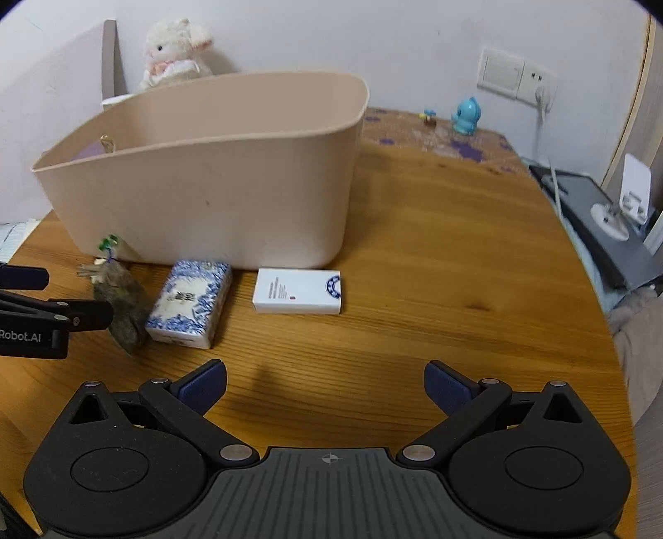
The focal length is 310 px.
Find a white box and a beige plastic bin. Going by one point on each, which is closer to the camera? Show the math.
White box: at (298, 290), depth ~ 20.5 cm
Beige plastic bin: at (207, 178), depth ~ 15.4 cm
Depths: 15.4 < 20.5
Answer: beige plastic bin
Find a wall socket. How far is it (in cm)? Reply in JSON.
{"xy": [532, 84], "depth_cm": 39.9}
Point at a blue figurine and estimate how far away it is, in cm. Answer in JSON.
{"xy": [466, 116], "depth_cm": 43.2}
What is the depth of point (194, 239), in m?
0.195
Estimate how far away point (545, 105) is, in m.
0.418
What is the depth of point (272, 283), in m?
0.208
